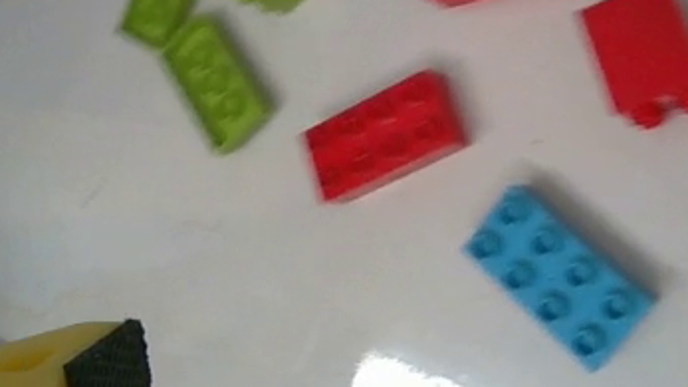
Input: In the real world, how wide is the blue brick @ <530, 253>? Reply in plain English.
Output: Around 31 mm across.
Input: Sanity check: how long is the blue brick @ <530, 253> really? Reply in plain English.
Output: Roughly 63 mm at its longest.
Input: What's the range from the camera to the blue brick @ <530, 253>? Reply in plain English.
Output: It's roughly 276 mm from the lens.
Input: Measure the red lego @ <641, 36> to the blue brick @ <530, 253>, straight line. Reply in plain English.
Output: It comes to 85 mm.
